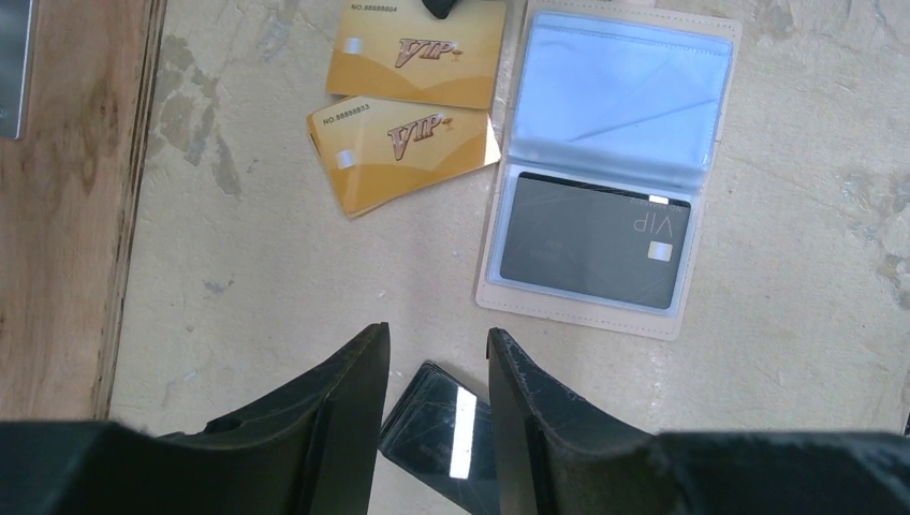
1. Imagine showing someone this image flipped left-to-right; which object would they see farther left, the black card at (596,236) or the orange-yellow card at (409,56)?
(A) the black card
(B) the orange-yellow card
(A) the black card
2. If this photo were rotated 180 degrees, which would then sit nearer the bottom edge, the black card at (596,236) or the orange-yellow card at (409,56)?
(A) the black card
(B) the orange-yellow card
(B) the orange-yellow card
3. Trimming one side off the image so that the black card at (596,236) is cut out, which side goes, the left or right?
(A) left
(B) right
(B) right
